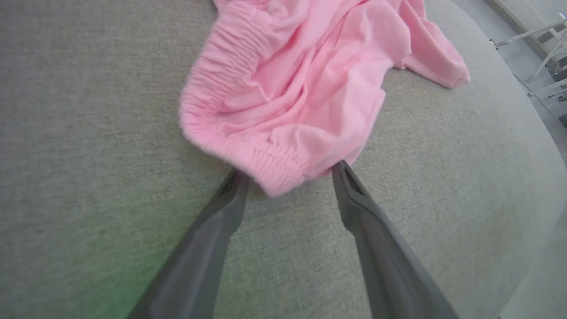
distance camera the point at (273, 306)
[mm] The point at (273, 306) is at a depth of 93 millimetres.
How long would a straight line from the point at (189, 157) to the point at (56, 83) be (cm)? Taking depth into account, the point at (189, 157) and the point at (56, 83) are 6 centimetres apart.
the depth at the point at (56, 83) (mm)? The point at (56, 83) is at a depth of 88 millimetres.
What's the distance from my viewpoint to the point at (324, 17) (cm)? The point at (324, 17) sits 13 centimetres from the camera.
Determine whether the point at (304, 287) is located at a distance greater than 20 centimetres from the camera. no
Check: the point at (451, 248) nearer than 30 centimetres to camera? yes
